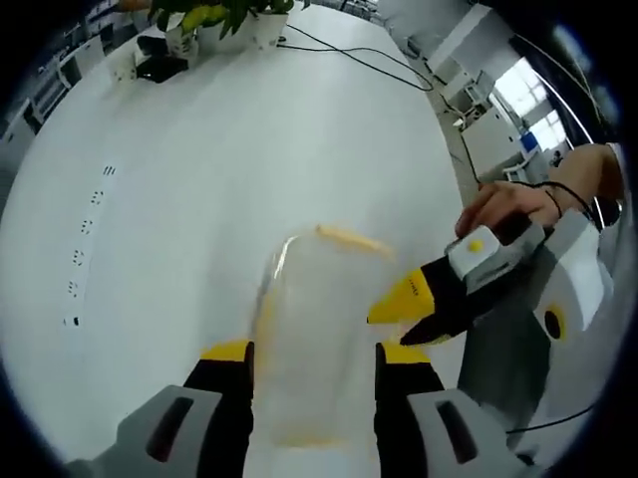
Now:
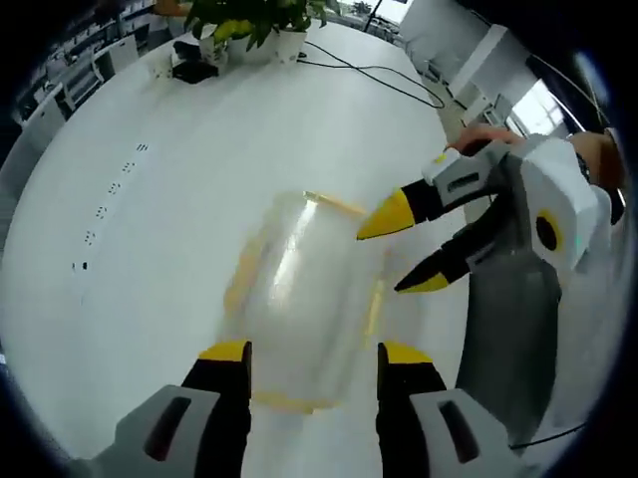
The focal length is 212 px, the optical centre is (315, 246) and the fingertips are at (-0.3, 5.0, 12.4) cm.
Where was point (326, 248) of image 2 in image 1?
[331, 284]
